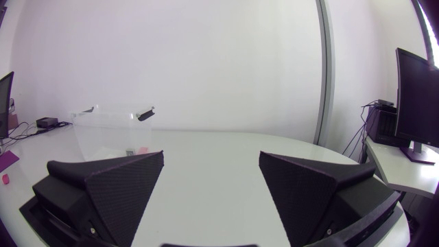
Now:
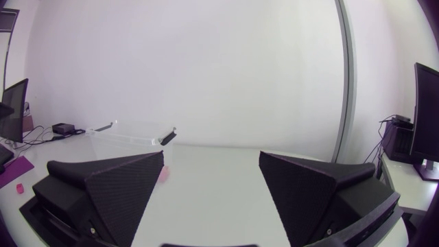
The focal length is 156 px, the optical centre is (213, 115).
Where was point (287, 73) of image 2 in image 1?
[264, 57]
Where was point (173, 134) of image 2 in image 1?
[152, 113]
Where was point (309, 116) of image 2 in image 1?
[287, 99]
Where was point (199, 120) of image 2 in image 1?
[178, 104]
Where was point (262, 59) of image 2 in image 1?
[239, 44]
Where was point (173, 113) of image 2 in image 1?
[153, 98]
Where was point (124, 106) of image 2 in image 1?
[105, 94]
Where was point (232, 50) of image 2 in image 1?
[210, 35]
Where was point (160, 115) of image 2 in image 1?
[140, 101]
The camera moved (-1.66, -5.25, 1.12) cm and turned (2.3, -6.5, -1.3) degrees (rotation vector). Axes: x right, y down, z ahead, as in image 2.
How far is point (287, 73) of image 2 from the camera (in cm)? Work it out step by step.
Same point in image 1: (264, 57)
Lens distortion: too large to triangulate
Depth ≈ 71.4 cm
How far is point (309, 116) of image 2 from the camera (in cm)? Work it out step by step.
Same point in image 1: (287, 99)
Lens distortion: too large to triangulate
Depth ≈ 75.1 cm
